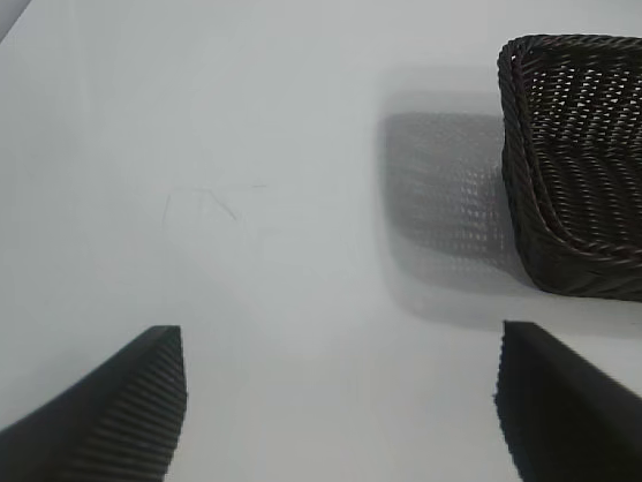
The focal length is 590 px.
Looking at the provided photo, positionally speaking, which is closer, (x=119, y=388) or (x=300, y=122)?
(x=119, y=388)

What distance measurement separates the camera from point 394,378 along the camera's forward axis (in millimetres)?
371

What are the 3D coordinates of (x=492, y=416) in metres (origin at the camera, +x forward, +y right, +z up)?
(0.358, 0.103, -0.106)

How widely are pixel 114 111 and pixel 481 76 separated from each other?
33.2 cm

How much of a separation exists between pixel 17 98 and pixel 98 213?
0.154m

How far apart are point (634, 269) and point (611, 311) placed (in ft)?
0.331

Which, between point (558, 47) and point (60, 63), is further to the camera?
point (60, 63)

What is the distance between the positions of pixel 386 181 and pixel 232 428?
0.223 m

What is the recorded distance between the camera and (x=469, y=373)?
0.374m

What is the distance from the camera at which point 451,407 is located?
0.361 m

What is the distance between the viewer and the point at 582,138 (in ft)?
1.563

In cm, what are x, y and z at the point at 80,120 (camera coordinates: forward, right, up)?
(49.9, -19.8, 9.9)

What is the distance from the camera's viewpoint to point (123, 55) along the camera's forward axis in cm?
55.3

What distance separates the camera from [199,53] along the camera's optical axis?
1.837 ft

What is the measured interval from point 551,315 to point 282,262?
0.617ft

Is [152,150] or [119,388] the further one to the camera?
[152,150]

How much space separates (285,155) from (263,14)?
7.92 inches

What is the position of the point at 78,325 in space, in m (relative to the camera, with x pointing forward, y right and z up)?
(0.384, -0.152, -0.053)

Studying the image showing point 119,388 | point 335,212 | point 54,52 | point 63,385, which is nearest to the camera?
point 119,388

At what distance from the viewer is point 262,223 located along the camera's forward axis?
0.441 meters

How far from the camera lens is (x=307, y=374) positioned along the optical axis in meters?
0.370

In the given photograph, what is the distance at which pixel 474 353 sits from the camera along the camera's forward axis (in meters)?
0.383

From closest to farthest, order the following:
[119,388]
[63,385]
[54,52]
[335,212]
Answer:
[119,388], [63,385], [335,212], [54,52]
